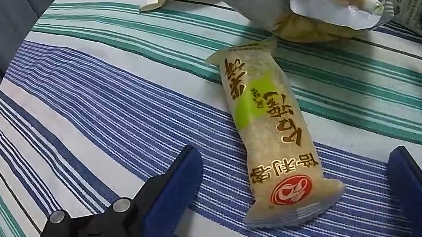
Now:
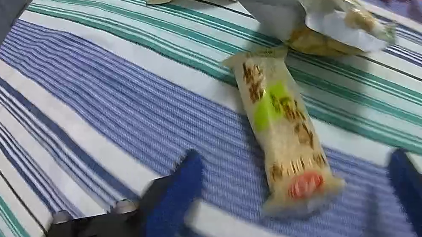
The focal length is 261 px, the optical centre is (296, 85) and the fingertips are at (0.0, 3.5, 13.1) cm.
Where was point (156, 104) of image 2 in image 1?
[145, 110]
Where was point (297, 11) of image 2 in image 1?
out of view
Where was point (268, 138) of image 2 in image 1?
[248, 138]
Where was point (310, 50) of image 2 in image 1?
[301, 38]
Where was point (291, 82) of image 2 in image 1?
[280, 75]
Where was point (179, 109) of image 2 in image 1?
[166, 113]
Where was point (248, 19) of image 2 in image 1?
[237, 14]
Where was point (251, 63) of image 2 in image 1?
[233, 57]
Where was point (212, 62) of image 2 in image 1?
[200, 62]
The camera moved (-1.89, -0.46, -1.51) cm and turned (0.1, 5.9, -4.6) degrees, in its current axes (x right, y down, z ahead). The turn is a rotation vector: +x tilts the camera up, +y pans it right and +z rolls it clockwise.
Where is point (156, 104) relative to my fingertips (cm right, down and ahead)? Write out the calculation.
Same point in image 1: (145, 110)
Lens distortion: too large to triangulate
Estimated depth ≈ 13.7 cm
Right of the camera ≈ -8.1 cm
Down from the camera ≈ 1.2 cm
From the fingertips = (right, down, depth) - fingertips = (-8.1, 1.2, 13.7) - (0.0, 3.5, 13.1) = (-8.1, -2.3, 0.6) cm
Is that point where the fingertips would close? no
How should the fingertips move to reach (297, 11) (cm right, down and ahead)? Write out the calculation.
Same point in image 1: out of view, so can't triangulate
Estimated depth ≈ 13.6 cm
Right of the camera = (x - centre x) × depth / focal length = (297 - 296) × 13.6 / 261 = 0.1 cm
Down from the camera = (y - centre y) × depth / focal length = (11 - 85) × 13.6 / 261 = -3.9 cm
From the fingertips = (right, down, depth) - fingertips = (0.1, -3.9, 13.6) - (0.0, 3.5, 13.1) = (0.1, -7.4, 0.5) cm
Is that point where the fingertips would close? no
